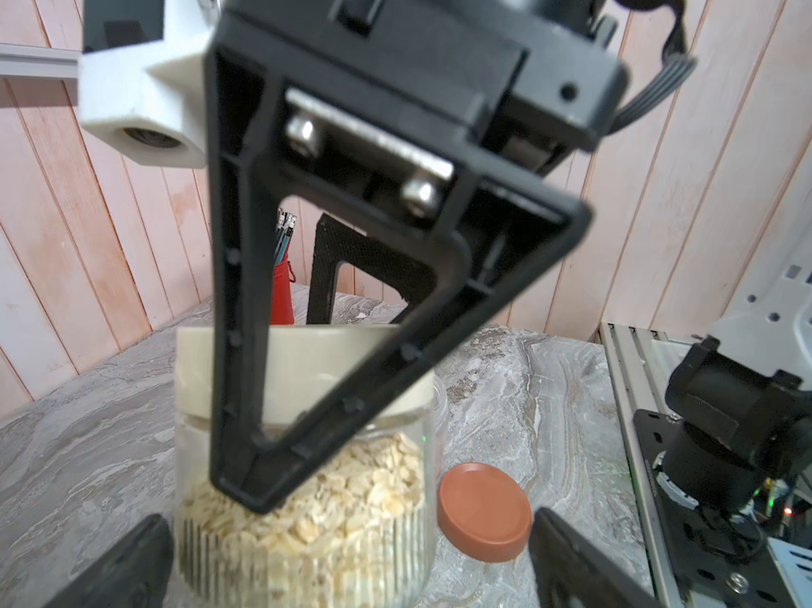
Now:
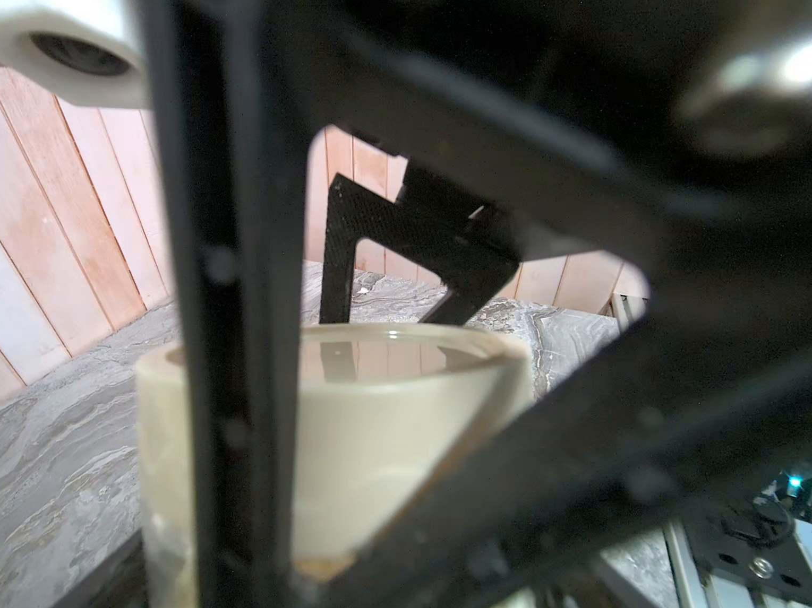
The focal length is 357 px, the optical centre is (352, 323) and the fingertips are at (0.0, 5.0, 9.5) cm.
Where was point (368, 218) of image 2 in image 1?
[345, 246]
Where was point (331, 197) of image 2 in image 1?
[318, 231]
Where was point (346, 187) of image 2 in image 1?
[329, 223]
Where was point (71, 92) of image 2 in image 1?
[140, 157]
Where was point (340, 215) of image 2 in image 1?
[324, 244]
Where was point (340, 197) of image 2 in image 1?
[324, 230]
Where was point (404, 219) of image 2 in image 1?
[372, 248]
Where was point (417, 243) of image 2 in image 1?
[381, 266]
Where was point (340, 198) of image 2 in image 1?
[324, 231]
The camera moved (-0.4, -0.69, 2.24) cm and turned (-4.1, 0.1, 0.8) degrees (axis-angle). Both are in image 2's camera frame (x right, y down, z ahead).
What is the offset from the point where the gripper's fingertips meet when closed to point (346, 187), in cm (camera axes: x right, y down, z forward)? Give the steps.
Match in image 1: (329, 223)
Lens distortion: small, but non-square pixels can throw off triangulation
Depth ≈ 10.7 cm
Right of the camera ≈ -0.2 cm
Down from the camera ≈ -3.8 cm
Offset = (right, down, depth) - fingertips = (-0.2, -3.8, 10.7) - (0.0, 5.0, 9.5) = (-0.2, -8.8, 1.2) cm
Between the fingers? no
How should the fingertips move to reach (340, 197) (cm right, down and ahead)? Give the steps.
Match in image 1: (324, 230)
Lens distortion: small, but non-square pixels can throw off triangulation
Depth ≈ 10.7 cm
Right of the camera ≈ -0.4 cm
Down from the camera ≈ -3.6 cm
Offset = (right, down, depth) - fingertips = (-0.4, -3.6, 10.7) - (0.0, 5.0, 9.5) = (-0.4, -8.6, 1.2) cm
Between the fingers? no
